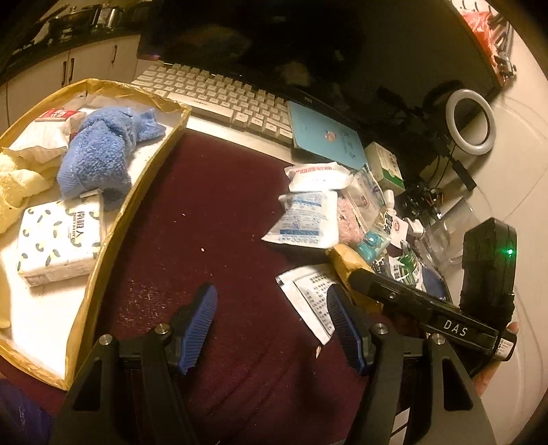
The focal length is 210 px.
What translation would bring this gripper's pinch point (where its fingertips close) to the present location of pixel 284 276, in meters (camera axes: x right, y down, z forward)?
(0.010, 0.003, 0.046)

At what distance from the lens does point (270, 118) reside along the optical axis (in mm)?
296

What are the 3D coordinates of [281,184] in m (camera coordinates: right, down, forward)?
(0.011, -0.058, 0.254)

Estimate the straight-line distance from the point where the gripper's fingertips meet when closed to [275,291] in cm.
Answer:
3.5

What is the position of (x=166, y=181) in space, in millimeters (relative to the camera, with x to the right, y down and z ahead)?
(-98, -46, 176)

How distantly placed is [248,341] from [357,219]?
17.0 cm

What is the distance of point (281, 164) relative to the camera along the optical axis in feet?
0.93

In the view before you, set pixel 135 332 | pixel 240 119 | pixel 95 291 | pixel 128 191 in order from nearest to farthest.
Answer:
pixel 95 291, pixel 135 332, pixel 128 191, pixel 240 119

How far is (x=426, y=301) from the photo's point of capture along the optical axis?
10.7 cm

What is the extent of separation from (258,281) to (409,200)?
14.31 inches

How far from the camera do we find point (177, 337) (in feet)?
0.22

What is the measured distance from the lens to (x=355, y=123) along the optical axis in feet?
1.26

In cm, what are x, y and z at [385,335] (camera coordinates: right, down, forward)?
(4.5, 4.1, 6.8)

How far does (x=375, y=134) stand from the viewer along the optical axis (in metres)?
0.39

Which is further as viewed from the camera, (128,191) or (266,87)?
(266,87)

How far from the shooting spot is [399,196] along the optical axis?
1.204ft

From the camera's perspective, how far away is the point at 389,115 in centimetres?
35.4

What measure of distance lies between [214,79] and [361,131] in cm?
31.6

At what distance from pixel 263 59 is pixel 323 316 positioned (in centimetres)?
39.8

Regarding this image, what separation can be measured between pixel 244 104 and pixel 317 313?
0.30 metres

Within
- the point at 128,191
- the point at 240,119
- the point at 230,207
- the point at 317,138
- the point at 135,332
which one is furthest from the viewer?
the point at 317,138

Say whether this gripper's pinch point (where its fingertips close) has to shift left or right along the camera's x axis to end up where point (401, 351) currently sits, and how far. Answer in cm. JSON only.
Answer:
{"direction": "right", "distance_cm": 4.7}

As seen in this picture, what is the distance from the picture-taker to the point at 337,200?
217 millimetres

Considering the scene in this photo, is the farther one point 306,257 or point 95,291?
point 306,257

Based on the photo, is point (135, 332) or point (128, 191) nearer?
point (135, 332)

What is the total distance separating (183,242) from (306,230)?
0.10 metres

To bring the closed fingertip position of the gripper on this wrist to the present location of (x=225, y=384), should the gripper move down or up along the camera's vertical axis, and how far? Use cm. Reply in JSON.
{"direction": "down", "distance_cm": 6.1}
